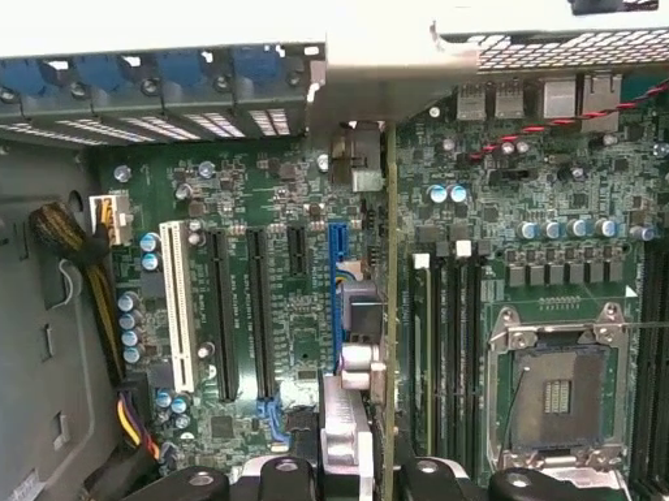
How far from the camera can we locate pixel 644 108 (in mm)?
264

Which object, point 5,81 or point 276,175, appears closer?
point 5,81

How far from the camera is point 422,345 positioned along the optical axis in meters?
0.27

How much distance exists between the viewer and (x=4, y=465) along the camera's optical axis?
167 mm

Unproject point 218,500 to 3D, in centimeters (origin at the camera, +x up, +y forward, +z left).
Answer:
(-4.8, 9.4, 2.2)

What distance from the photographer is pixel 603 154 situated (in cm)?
26.6

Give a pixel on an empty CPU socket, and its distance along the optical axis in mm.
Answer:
(556, 396), 280 mm

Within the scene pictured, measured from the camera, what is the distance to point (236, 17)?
0.10 meters

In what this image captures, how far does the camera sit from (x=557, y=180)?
26.6cm

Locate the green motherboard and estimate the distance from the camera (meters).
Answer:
(289, 188), 0.259 meters

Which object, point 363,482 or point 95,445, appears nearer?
point 363,482

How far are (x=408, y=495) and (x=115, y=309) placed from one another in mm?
201

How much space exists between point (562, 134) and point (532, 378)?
0.13 meters

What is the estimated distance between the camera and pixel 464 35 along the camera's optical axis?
10.8 centimetres

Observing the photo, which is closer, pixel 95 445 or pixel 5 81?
pixel 5 81

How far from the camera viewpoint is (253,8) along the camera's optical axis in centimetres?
10.4

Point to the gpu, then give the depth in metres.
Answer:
(350, 439), 0.121 metres

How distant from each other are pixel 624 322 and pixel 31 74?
11.34 inches

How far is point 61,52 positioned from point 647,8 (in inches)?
4.78

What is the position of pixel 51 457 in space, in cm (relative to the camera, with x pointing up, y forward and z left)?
(-8.4, 19.9, 11.6)
